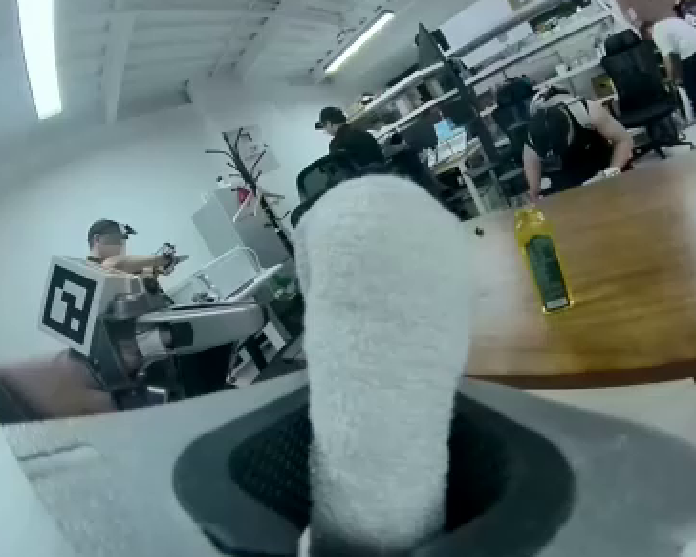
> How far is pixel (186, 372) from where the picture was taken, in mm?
Relative to the camera, pixel (186, 372) sits at a depth of 256 millimeters.
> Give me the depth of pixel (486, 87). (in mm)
Pixel (486, 87) sits 2874 millimeters from the camera.
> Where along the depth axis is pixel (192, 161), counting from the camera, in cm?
Along the camera's viewing axis, pixel (192, 161) is 261.8 centimeters out.
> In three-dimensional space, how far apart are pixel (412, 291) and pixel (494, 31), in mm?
Between pixel (412, 291) and pixel (494, 31), the distance is 3804 millimeters.
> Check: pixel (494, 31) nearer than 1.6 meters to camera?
No.
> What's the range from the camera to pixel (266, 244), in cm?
The camera sees pixel (266, 244) at a depth of 243.5 centimeters.
